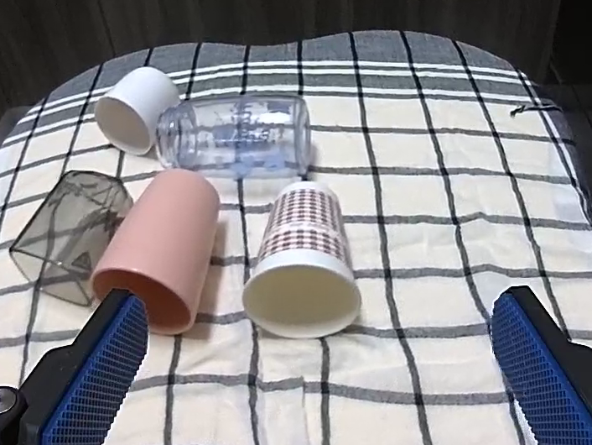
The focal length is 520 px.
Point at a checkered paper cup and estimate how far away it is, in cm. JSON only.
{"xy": [299, 290], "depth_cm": 30.9}
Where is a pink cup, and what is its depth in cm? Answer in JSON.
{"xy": [159, 252], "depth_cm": 31.5}
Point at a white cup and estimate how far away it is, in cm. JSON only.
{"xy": [132, 107], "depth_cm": 44.0}
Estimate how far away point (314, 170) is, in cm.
45.5
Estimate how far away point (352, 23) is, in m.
1.084
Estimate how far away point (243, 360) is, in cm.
32.2
